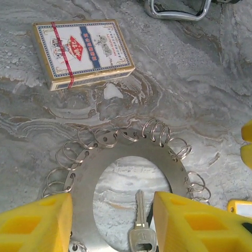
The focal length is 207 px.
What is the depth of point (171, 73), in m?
0.254
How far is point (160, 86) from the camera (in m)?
0.243
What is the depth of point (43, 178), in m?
0.170
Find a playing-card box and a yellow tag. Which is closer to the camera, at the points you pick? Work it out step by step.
Playing-card box: at (81, 51), depth ≈ 19.2 cm
Yellow tag: at (245, 209), depth ≈ 24.0 cm
Compare the depths: 19.2 < 24.0
Closer to the camera: playing-card box
